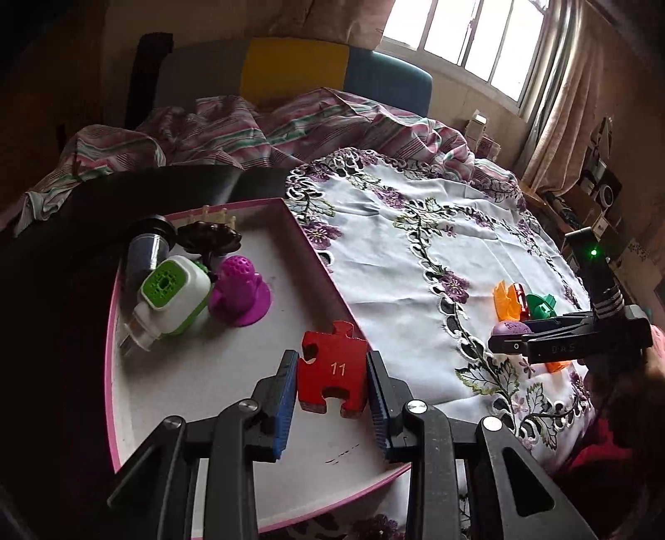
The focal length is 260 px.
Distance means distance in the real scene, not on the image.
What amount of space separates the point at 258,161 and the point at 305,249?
16.42 inches

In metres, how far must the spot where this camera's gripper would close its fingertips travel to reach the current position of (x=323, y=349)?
0.016

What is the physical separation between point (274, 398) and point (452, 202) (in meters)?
0.556

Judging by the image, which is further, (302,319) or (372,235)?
(372,235)

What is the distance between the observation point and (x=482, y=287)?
0.319m

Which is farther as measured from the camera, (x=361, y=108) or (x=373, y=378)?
(x=361, y=108)

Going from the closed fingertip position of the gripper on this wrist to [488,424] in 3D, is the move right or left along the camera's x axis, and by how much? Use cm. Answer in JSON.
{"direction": "right", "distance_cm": 5.0}

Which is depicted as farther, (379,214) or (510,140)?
(510,140)

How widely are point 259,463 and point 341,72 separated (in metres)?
1.058

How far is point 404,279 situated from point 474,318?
10.1 centimetres

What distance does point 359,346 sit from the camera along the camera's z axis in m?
0.119

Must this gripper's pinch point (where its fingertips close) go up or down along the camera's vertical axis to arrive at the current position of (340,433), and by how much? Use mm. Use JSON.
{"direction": "down", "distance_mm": 64}

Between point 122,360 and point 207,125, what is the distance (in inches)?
24.71

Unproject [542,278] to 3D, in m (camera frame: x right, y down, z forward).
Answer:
(0.439, -0.026, 0.396)

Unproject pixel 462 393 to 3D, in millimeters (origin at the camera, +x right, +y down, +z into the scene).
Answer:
(120, 94, 197)

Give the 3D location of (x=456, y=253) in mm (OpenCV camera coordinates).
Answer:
(198, -59, 365)

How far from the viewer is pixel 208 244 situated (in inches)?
8.04

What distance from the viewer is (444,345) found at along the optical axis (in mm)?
234

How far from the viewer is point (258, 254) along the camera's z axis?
257mm

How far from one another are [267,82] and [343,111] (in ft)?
1.135

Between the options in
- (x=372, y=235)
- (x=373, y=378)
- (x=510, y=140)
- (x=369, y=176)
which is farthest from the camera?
(x=510, y=140)

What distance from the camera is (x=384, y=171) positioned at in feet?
1.655

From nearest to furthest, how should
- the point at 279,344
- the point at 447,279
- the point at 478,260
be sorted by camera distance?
the point at 279,344, the point at 447,279, the point at 478,260

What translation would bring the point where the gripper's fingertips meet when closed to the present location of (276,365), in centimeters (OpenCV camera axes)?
(-4.0, 2.1, 5.3)

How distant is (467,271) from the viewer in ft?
1.107

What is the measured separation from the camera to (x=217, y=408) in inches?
5.98

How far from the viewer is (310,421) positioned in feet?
0.523
